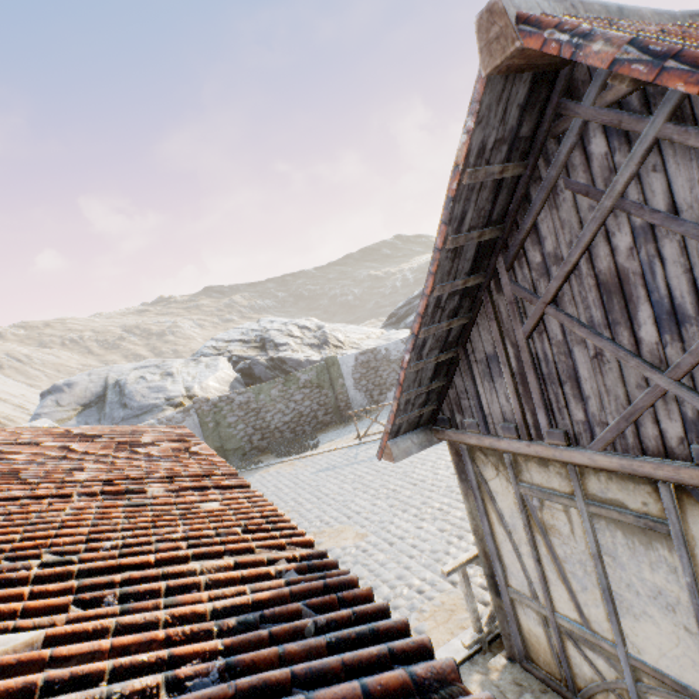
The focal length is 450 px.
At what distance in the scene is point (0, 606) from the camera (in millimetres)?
2289

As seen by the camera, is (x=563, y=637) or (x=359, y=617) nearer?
(x=359, y=617)

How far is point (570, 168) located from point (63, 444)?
8.66m

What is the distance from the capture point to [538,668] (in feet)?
17.7

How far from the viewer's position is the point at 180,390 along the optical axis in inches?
820

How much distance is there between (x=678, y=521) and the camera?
337cm

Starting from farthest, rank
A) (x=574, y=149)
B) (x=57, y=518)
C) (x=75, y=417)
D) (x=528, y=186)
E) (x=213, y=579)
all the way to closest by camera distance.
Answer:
(x=75, y=417) > (x=57, y=518) > (x=528, y=186) > (x=574, y=149) > (x=213, y=579)

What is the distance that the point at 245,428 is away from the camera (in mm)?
20230

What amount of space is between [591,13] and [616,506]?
3.59 m

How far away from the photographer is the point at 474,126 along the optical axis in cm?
283

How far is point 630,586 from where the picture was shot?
395 centimetres

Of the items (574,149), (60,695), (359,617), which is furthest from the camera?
(574,149)

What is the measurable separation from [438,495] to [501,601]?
5393 millimetres

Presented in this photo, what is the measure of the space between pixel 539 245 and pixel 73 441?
8.54 meters

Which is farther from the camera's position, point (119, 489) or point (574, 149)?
point (119, 489)

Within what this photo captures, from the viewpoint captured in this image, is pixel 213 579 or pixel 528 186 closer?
pixel 213 579

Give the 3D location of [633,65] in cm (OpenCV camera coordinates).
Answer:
(124, -125, 198)

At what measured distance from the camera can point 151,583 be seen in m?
2.74

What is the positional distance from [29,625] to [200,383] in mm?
20347

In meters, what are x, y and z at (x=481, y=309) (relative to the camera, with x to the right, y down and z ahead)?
(1.21, -0.37, 4.18)

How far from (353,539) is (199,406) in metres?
11.6

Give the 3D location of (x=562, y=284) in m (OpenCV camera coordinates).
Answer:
(1.56, -0.48, 3.35)

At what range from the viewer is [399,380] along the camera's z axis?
4.51 m
